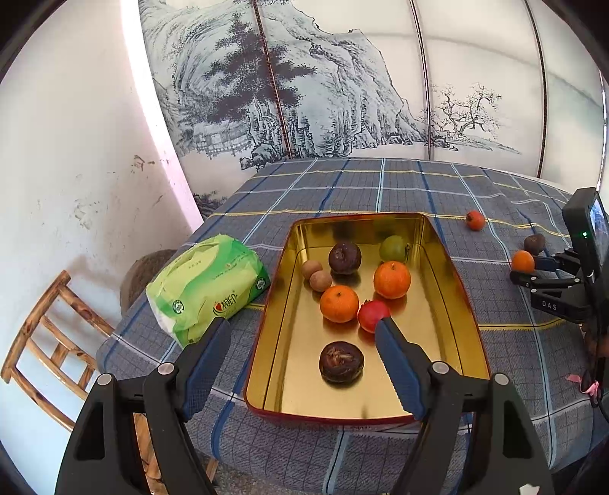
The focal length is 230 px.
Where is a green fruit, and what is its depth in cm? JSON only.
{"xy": [392, 249], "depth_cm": 25.8}
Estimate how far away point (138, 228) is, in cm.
77.5
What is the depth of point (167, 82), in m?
0.603
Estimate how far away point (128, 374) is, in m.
0.203
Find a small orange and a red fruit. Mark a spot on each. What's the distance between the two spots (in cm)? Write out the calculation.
Small orange: pixel (339, 303), depth: about 21.4 cm
Red fruit: pixel (373, 312), depth: about 20.1 cm
Gap across the image: about 3.0 cm
Depth gap = 21.4 - 20.1 = 1.3 cm
Distance = sqrt(gap across the image^2 + depth gap^2) = sqrt(3.0^2 + 1.3^2) = 3.3 cm
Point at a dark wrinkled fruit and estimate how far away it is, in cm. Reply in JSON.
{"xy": [341, 360], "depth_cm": 17.4}
